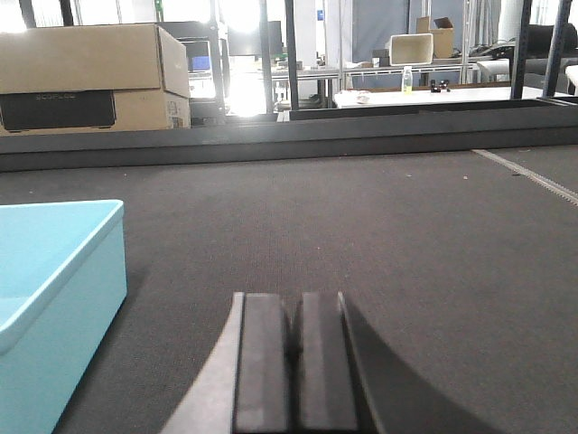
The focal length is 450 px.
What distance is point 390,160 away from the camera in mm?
935

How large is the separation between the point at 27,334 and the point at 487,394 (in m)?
0.295

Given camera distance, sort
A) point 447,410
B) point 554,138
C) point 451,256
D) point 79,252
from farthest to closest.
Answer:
point 554,138 > point 451,256 > point 79,252 > point 447,410

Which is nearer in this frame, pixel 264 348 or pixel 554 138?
pixel 264 348

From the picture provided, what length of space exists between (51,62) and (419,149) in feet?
2.646

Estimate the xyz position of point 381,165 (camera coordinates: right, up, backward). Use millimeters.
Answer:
(187, 76, -900)

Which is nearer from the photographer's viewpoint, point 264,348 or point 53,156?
point 264,348

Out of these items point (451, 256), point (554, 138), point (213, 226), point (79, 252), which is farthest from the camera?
point (554, 138)

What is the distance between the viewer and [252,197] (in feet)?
2.449

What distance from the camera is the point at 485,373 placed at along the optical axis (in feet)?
1.075

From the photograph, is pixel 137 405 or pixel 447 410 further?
pixel 137 405

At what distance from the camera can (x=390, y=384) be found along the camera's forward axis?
7.9 centimetres

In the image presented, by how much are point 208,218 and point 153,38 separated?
0.488m

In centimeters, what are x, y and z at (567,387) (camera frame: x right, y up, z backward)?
(19.2, -12.8, -31.0)

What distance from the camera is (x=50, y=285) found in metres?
0.285

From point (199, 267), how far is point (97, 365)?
0.171 metres

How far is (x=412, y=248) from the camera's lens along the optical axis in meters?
0.532

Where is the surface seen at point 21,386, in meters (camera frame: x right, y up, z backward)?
(-0.150, -0.103, -0.253)

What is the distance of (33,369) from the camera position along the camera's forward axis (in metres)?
0.267

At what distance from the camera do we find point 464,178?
78.4 centimetres

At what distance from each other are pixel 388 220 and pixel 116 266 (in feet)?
1.180

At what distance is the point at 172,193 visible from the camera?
79.1 centimetres
